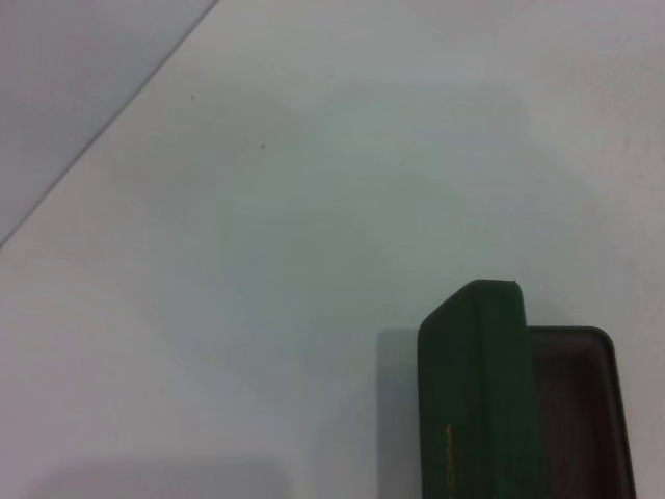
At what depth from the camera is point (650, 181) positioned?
0.993 ft

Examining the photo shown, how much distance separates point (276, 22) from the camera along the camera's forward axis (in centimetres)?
35.2

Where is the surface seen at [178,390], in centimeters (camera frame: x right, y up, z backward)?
(-6.5, -6.1, -28.2)

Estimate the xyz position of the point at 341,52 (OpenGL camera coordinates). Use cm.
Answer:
(0.8, 10.8, -34.2)

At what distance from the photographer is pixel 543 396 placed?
0.855 ft

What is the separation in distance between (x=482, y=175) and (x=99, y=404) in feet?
0.68

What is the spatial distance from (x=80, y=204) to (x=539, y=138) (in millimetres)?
231

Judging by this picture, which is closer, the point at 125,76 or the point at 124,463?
the point at 124,463

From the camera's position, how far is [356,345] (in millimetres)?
283

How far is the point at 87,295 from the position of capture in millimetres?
301

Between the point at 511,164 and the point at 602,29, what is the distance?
0.10m

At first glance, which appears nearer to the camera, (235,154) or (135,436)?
(135,436)

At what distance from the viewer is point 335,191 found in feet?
1.02

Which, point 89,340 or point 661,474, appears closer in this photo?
point 661,474

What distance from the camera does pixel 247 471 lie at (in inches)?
10.50

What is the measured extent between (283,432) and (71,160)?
17.6 centimetres

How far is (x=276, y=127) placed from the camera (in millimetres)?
328

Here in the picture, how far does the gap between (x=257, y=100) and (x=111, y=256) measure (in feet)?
0.36

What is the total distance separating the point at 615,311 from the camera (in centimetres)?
28.1

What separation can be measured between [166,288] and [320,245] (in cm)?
7.5

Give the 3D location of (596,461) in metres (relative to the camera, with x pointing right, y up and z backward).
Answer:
(0.106, -0.082, -0.250)
